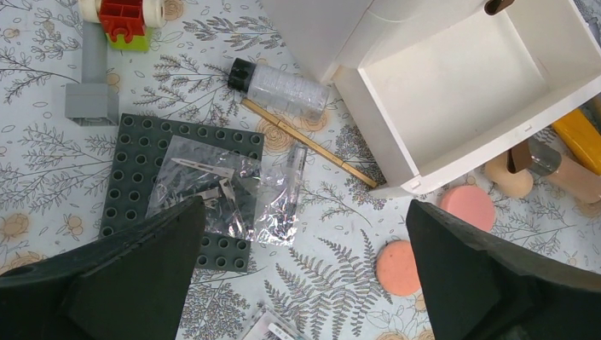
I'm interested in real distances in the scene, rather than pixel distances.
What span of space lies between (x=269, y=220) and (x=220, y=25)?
0.647 feet

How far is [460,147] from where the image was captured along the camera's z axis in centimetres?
36.6

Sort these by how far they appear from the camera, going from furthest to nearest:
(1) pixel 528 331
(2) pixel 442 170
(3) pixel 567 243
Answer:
(3) pixel 567 243 → (2) pixel 442 170 → (1) pixel 528 331

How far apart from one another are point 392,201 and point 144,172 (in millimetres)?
234

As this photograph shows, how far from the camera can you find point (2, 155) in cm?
31.4

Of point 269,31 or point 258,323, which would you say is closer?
point 258,323

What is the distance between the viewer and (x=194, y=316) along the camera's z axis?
32.3 cm

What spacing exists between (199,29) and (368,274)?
0.29 m

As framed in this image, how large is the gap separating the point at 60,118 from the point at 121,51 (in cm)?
8.0

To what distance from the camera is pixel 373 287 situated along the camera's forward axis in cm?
35.3

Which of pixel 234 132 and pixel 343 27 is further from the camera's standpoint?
pixel 234 132

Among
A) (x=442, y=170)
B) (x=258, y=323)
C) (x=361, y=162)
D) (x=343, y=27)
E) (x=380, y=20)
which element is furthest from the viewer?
(x=361, y=162)

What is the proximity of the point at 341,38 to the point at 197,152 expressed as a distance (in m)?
0.15

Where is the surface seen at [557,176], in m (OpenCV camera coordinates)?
(0.273, 0.007, 0.378)

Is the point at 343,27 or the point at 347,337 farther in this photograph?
the point at 347,337

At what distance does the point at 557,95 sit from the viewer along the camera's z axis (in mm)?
356

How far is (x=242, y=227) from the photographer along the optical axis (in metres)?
0.32

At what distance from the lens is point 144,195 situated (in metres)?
0.32

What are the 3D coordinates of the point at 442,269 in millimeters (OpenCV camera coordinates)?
(45, 31, 114)

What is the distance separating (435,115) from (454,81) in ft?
0.16

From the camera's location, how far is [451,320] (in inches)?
4.20

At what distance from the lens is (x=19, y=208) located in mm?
311

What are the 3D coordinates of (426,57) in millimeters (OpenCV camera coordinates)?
(138, -123, 395)
